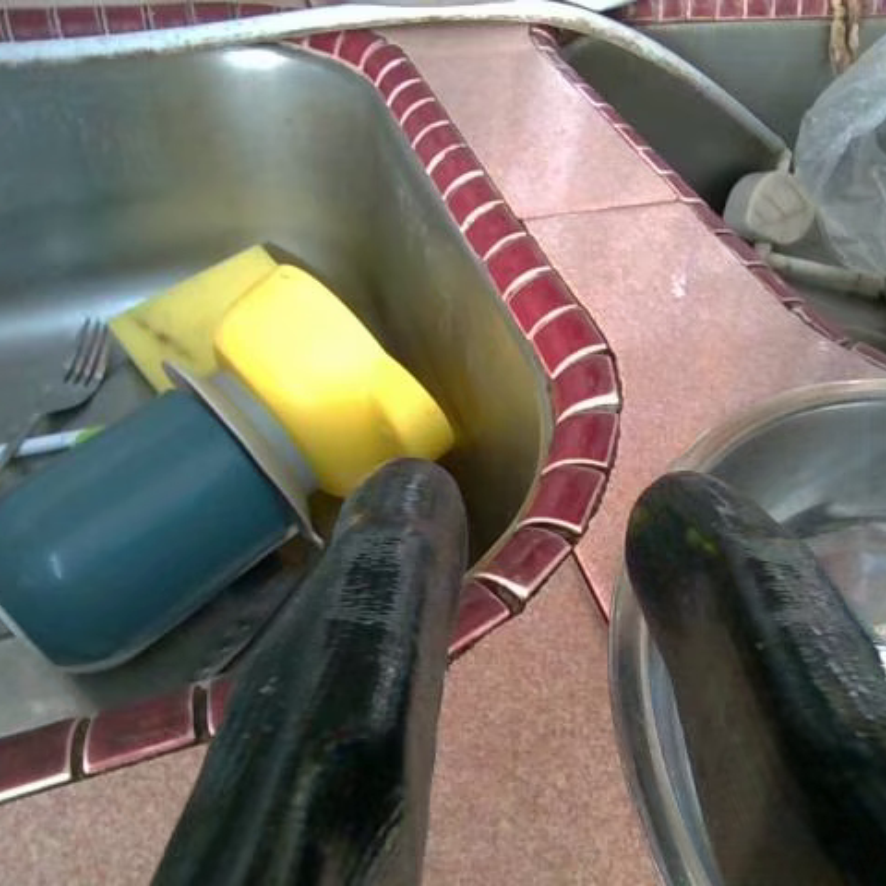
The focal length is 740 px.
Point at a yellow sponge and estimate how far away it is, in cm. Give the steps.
Location: (351, 407)
Opposite edges: (283, 423), (378, 345)
Span in the image = sqrt((378 - 283)**2 + (423 - 345)**2) = 123 px
Real span ~ 4.8 cm
Distance from the camera = focal length * real span / span in the image = 740 * 4.8 / 123 = 28.9 cm
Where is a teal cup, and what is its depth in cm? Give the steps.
Location: (122, 536)
Opposite edges: (62, 456), (185, 615)
Span in the image = sqrt((185 - 62)**2 + (615 - 456)**2) = 201 px
Real span ~ 7.6 cm
Distance from the camera = focal length * real span / span in the image = 740 * 7.6 / 201 = 28.0 cm
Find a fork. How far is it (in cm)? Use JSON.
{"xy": [85, 370], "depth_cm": 39.3}
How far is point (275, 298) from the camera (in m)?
0.294
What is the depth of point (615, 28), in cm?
37.5
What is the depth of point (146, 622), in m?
0.271
